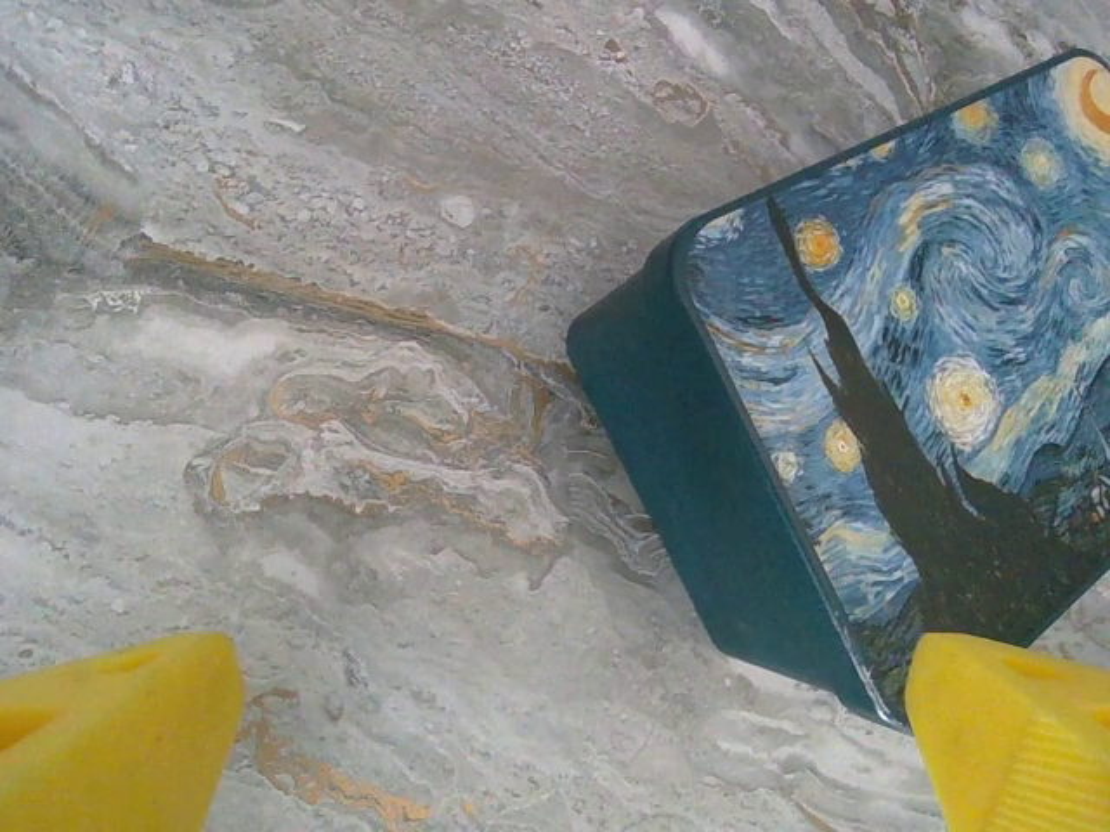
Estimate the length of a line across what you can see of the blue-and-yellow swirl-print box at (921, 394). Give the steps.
Real size ≈ 12.6 cm
Opposite edges: (817, 166), (1032, 638)
Size in pixels = √((1032 − 817)² + (638 − 166)²) = 519 px
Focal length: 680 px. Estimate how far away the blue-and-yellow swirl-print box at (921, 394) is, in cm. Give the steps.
Distance from the camera = focal length × real size / size in pixels = 680 × 12.6 / 519 = 16.5 cm
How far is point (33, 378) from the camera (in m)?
0.168
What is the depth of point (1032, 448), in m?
0.173
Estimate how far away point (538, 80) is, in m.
0.224
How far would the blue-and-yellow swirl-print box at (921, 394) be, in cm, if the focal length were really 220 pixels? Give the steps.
Distance from the camera = focal length × real size / size in pixels = 220 × 12.6 / 519 = 5.3 cm
